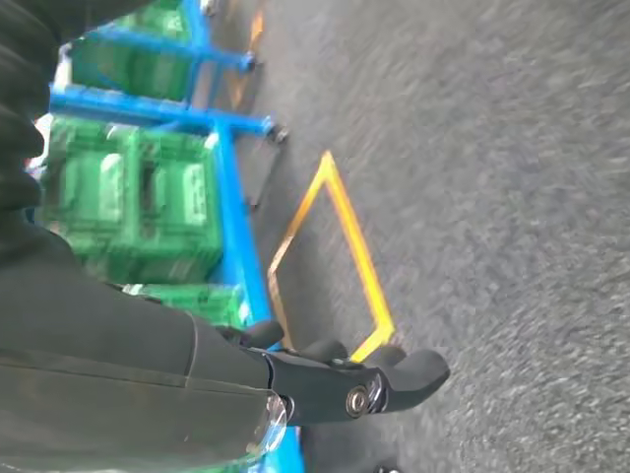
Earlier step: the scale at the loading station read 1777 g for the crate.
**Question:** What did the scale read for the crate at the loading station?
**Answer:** 1777 g.

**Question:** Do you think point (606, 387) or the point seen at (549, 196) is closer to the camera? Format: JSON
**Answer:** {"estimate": "point (606, 387)"}

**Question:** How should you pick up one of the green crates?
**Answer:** Grip it firmly and keep it level.

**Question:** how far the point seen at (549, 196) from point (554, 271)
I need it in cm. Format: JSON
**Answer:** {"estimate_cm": 4.4}

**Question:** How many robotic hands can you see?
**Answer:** One.

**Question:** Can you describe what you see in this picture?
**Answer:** A dark robotic hand and arm are seen above a speckled grey floor with yellow markings, beside a blue frame holding green plastic crates.

